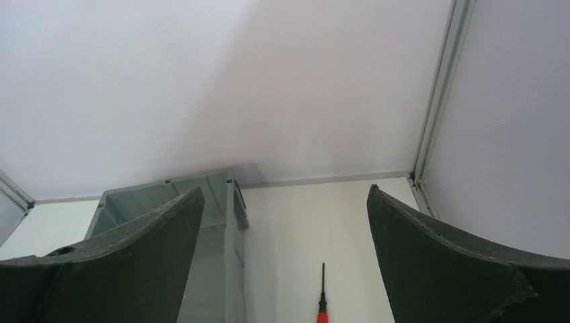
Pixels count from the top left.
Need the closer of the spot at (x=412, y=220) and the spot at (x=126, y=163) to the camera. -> the spot at (x=412, y=220)
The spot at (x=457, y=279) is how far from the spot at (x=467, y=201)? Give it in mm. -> 621 millimeters
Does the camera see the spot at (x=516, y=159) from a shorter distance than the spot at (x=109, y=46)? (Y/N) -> Y
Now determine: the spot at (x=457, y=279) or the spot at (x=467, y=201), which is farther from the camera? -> the spot at (x=467, y=201)
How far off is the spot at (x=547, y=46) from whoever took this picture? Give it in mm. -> 383 millimeters
